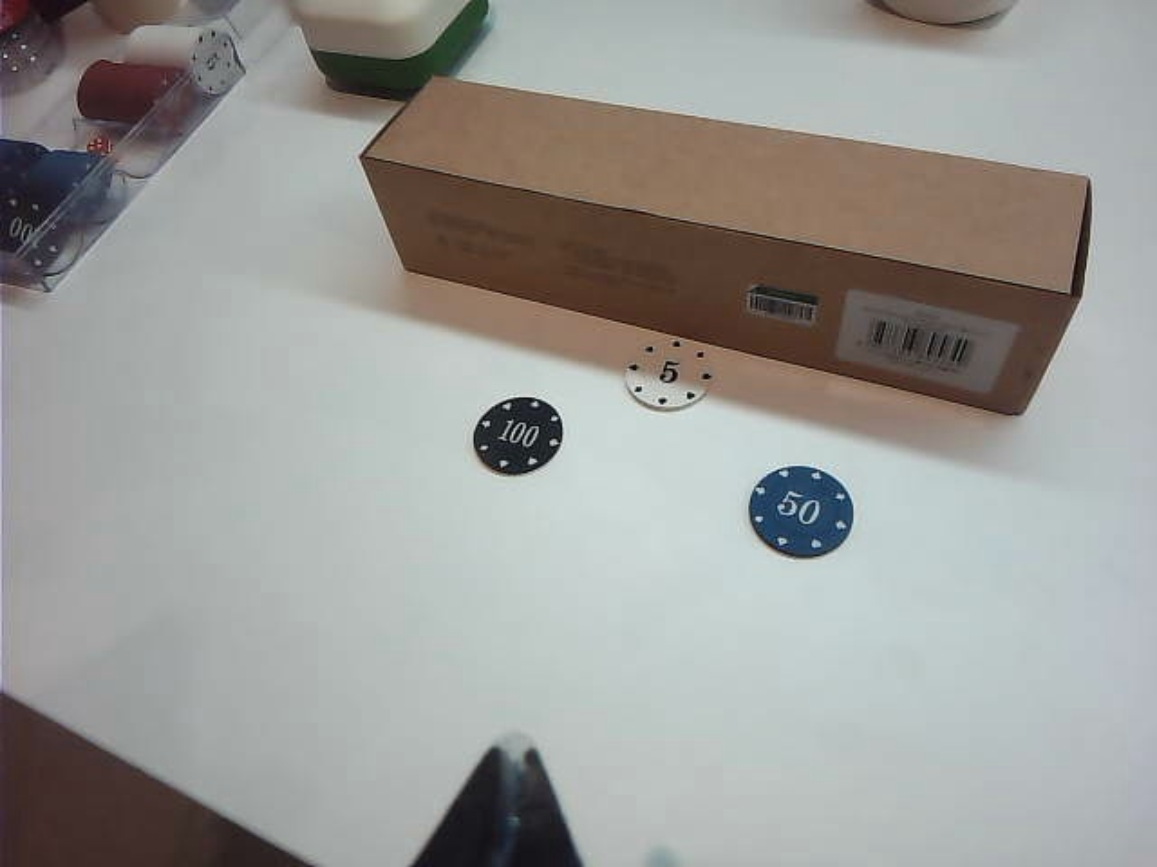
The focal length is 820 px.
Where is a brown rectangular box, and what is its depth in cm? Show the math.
Pixel: (724, 201)
Edges: (373, 189), (1079, 300)
Size in pixels = √((1079 − 373)² + (300 − 189)²) = 715 px
Actual size ≈ 28.7 cm
Depth = focal length × actual size / size in pixels = 820 × 28.7 / 715 = 32.9 cm
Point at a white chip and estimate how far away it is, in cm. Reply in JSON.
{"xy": [669, 376], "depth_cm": 35.8}
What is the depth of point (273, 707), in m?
0.295
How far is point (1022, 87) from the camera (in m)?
0.439
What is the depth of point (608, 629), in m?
0.297
